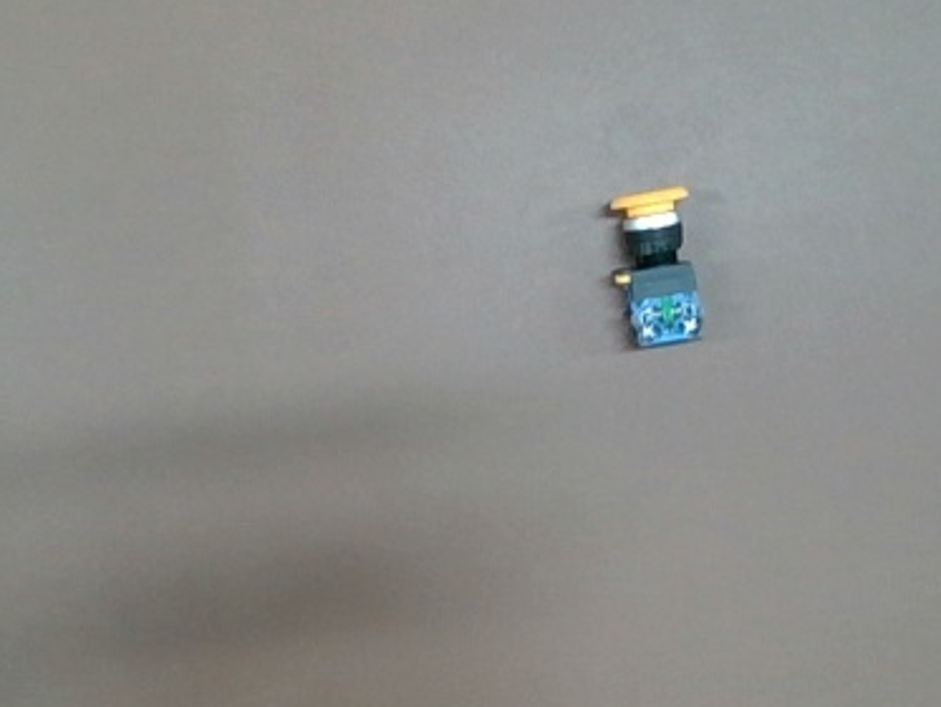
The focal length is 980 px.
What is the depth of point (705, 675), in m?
0.552
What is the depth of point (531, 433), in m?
0.535
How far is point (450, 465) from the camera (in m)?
0.540
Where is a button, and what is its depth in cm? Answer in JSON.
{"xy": [657, 276], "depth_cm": 49.2}
